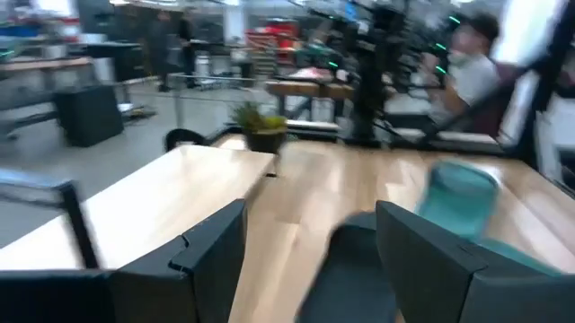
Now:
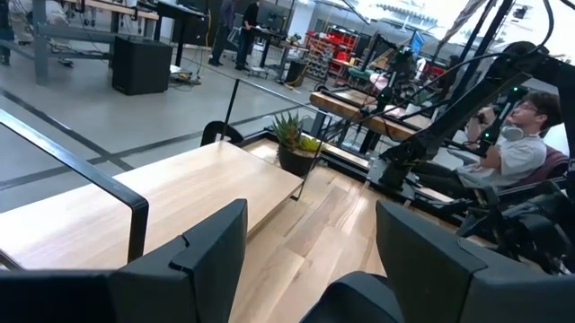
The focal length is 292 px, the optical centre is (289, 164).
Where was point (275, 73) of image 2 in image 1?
[227, 80]
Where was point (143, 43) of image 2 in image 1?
[83, 91]
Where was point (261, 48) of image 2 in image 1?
[206, 60]
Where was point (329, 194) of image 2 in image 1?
[306, 162]
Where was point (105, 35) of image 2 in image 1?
[41, 95]
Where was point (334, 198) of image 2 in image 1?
[312, 164]
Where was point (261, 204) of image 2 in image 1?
[237, 187]
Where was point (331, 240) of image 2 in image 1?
[320, 201]
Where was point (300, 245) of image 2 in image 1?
[291, 214]
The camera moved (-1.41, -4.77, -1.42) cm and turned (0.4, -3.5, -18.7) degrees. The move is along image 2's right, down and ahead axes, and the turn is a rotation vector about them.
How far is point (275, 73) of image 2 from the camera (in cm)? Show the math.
Match in image 1: (227, 80)
Lens distortion: small
Corrected for the turn = (227, 80) rotated by (-0.4, 3.5, 18.7) degrees = (275, 70)
Shift in y = 70 - 73 = -3 px, too small to triangulate
Estimated depth: about 514.7 cm
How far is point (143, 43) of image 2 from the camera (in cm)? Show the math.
Match in image 1: (83, 91)
Lens distortion: small
Corrected for the turn = (83, 91) rotated by (-0.4, 3.5, 18.7) degrees = (141, 39)
Shift in y = 39 - 43 = -4 px, too small to triangulate
Estimated depth: about 309.5 cm
